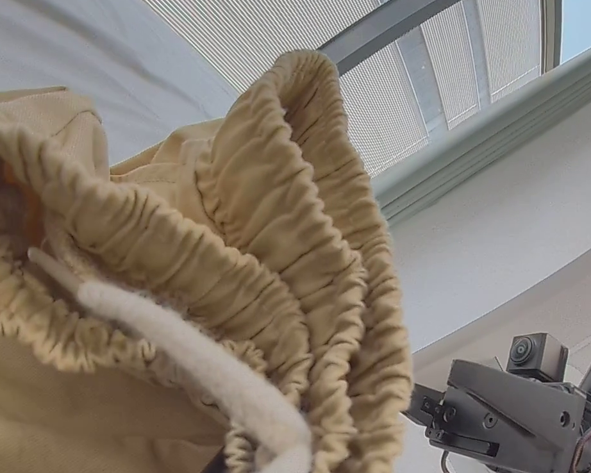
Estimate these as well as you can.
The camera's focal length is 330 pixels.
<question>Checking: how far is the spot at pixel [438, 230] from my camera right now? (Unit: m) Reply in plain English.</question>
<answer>It's about 1.94 metres away.</answer>
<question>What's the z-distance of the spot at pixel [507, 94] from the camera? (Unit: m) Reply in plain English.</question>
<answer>The camera is 1.69 metres from the spot at pixel [507, 94].</answer>
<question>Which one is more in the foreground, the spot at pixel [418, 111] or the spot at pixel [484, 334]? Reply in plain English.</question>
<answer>The spot at pixel [418, 111] is closer.</answer>
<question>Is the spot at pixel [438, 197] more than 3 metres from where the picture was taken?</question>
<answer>nope</answer>
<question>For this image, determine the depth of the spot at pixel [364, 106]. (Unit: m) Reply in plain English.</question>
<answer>Maybe 1.50 metres.</answer>
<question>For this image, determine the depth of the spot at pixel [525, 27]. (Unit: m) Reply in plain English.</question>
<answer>Roughly 1.40 metres.</answer>
